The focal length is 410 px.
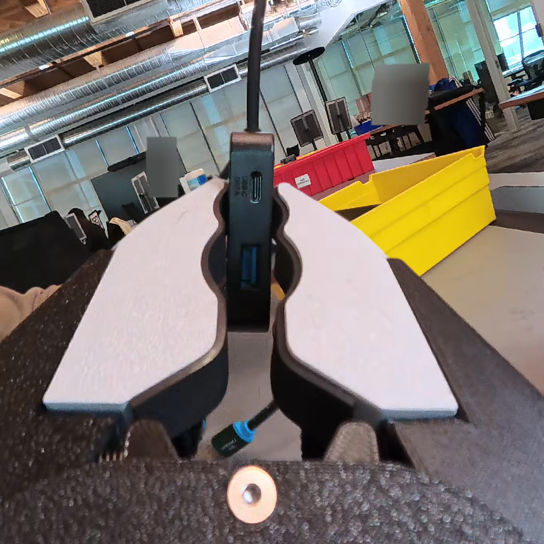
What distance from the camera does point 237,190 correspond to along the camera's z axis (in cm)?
11.5

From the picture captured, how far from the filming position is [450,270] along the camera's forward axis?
475 mm

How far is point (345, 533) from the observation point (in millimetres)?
52

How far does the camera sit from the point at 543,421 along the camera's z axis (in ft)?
0.23

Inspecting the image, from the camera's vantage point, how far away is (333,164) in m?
1.09

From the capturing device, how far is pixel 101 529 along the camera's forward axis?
51 mm

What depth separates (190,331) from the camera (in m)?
0.08

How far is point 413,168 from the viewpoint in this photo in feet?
2.07
